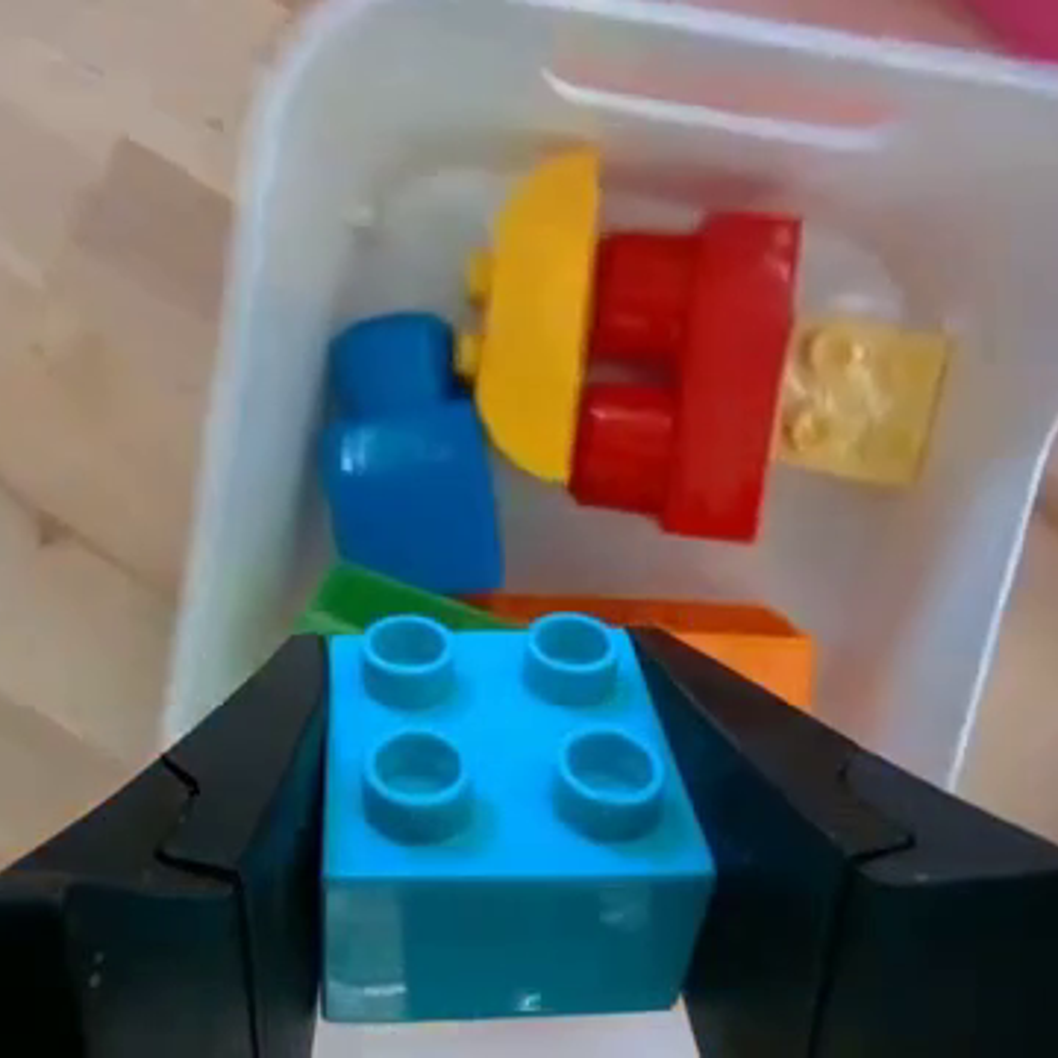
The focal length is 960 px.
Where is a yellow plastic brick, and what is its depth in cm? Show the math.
Location: (865, 368)
Opposite edges: (843, 474), (875, 325)
Apparent span = √((875 - 843)² + (474 - 325)²) = 152 px
Actual span ≈ 3.2 cm
Depth = focal length × actual span / apparent span = 960 × 3.2 / 152 = 20.2 cm
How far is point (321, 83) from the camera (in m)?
0.17
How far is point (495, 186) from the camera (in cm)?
21.8
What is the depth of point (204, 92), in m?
0.22
